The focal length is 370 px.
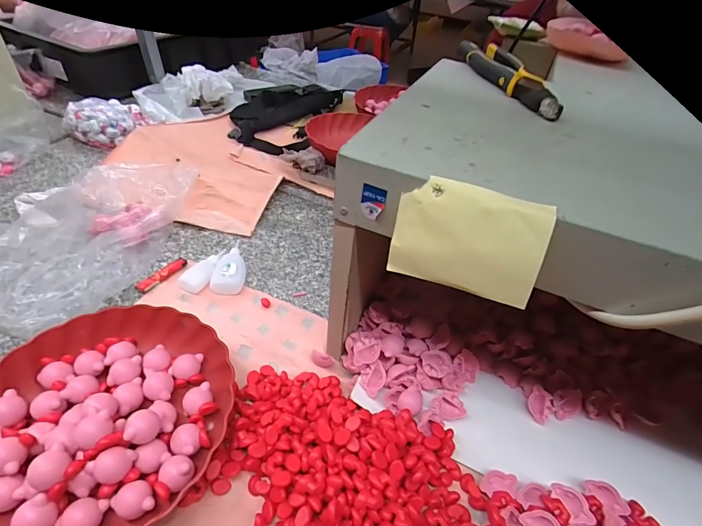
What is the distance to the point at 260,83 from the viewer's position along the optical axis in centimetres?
114.2

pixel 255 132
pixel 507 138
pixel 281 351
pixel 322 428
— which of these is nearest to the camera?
pixel 507 138

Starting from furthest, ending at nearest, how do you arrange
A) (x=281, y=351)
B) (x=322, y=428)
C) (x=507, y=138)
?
1. (x=281, y=351)
2. (x=322, y=428)
3. (x=507, y=138)

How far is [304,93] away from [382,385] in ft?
2.864

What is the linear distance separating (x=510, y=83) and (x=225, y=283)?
16.64 inches

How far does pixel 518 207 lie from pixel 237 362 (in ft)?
1.186

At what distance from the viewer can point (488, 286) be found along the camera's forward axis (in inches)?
10.19

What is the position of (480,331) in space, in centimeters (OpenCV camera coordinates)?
(15.9, 8.4, 45.5)

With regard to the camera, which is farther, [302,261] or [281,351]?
[302,261]

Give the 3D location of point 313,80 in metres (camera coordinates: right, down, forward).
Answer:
(-0.197, -0.957, 1.942)

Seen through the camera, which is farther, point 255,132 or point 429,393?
point 255,132

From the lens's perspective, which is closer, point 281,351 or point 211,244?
point 281,351

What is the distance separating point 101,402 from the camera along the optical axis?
1.168ft

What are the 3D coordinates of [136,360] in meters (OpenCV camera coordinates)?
(-0.236, 0.107, 0.407)

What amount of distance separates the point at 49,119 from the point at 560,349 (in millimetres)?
1107

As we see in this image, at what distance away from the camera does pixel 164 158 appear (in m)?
0.680

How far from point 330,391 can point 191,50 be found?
111.6 cm

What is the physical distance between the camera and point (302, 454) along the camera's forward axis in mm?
354

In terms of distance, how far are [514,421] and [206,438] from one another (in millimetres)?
329

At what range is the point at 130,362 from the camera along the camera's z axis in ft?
1.325

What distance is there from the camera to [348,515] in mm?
322

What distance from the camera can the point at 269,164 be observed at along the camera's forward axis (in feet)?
2.583

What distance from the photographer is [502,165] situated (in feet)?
0.911
